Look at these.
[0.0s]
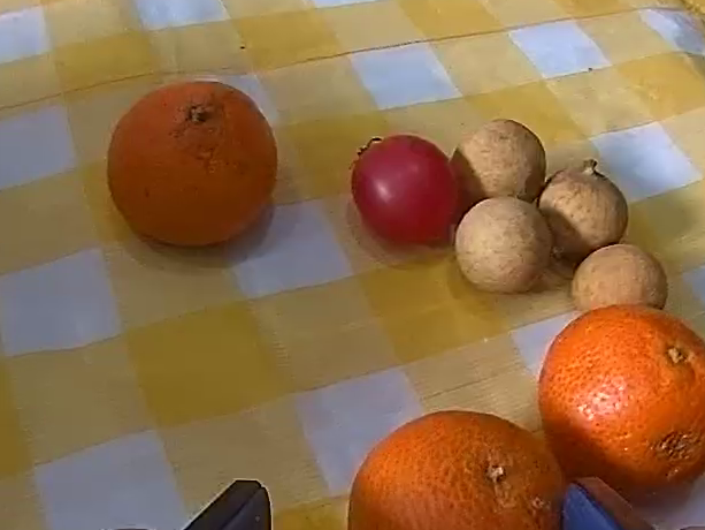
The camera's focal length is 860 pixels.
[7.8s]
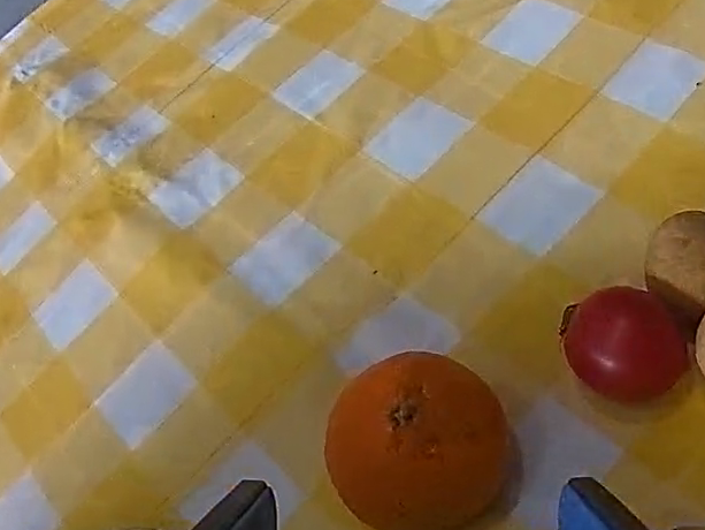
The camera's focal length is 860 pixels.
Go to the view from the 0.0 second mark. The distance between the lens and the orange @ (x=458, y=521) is 154 mm.
